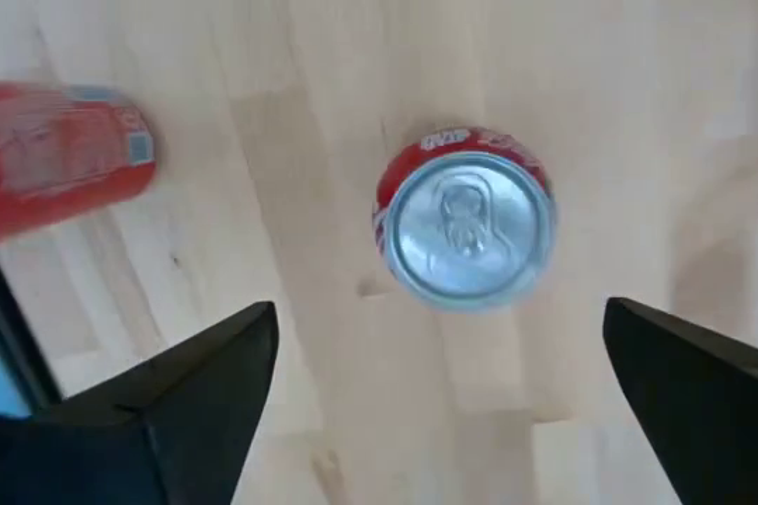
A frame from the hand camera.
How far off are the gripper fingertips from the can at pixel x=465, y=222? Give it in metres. 0.05
